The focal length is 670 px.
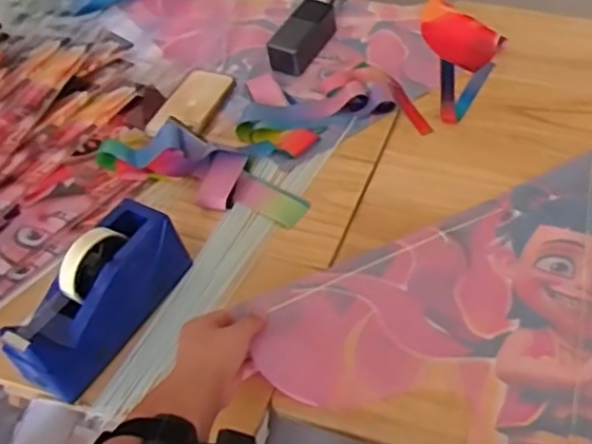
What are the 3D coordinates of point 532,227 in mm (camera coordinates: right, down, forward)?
(288, 7, 785)

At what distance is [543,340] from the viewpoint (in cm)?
69.2

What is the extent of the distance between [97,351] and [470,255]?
42.0 cm

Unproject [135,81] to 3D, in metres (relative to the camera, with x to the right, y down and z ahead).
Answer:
(-0.227, -0.203, 1.014)

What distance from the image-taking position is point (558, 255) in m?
0.754

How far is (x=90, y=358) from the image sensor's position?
72.8 cm

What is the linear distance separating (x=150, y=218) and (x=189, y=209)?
0.149 m

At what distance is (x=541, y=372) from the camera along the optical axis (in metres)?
0.667

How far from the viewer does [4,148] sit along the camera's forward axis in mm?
915

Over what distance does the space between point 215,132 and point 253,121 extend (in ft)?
0.205

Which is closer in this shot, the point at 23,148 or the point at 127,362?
the point at 127,362

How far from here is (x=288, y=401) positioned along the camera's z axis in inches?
28.04

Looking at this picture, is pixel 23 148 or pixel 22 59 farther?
pixel 22 59

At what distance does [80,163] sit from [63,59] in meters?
0.167

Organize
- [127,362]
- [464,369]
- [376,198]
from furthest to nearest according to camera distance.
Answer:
[376,198] > [127,362] > [464,369]

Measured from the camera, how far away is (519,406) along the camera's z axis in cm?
65.2

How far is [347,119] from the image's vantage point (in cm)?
94.0

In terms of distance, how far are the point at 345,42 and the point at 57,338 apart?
637 mm

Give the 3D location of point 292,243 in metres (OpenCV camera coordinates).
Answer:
(-0.002, 0.026, 0.830)

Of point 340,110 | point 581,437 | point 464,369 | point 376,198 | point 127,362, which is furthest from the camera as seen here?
point 340,110

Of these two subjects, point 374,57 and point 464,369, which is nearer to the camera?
point 464,369

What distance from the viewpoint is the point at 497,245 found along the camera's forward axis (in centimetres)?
77.7

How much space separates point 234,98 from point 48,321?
440 millimetres
